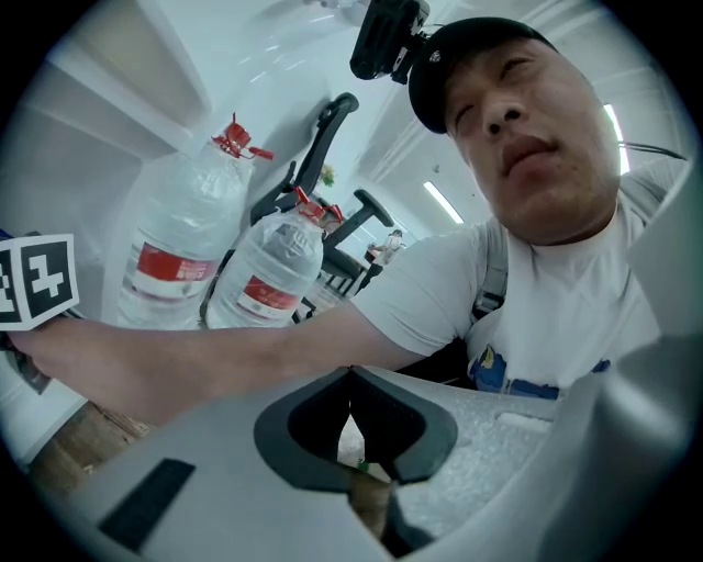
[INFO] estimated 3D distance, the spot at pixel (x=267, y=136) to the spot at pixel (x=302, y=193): 0.367 m
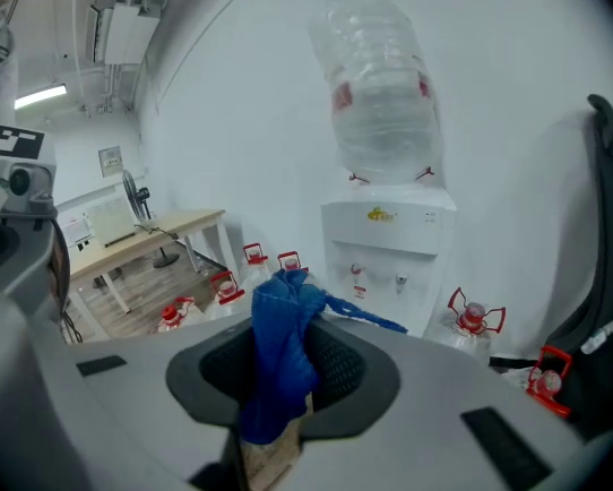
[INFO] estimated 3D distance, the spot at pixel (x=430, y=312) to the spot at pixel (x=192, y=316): 0.858 m
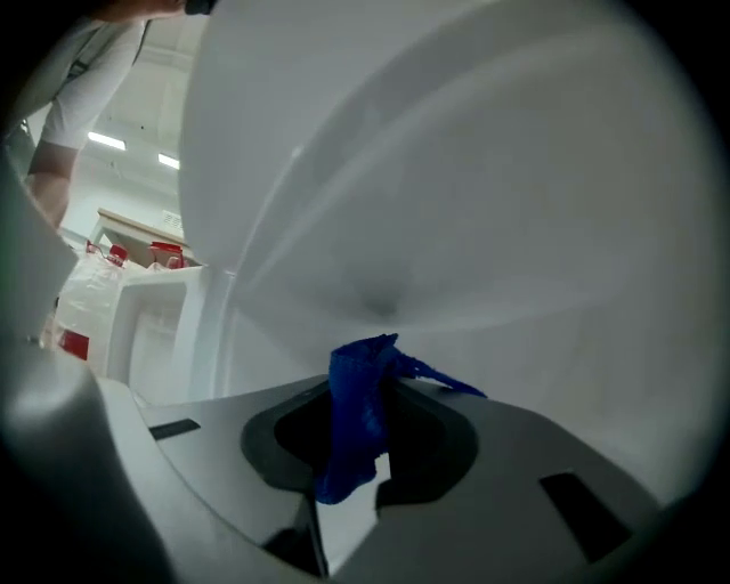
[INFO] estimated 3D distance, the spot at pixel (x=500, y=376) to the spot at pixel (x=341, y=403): 0.130 m
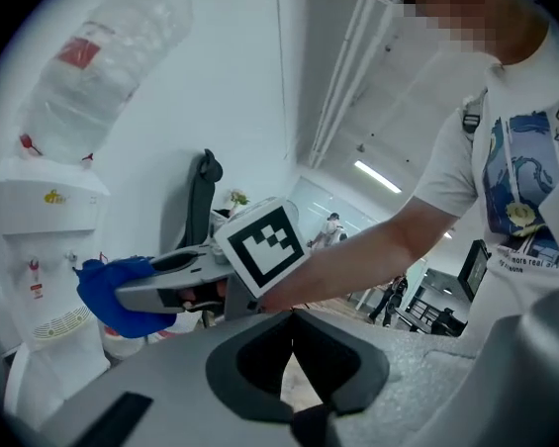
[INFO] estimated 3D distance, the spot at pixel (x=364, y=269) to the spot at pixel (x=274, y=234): 0.166 m
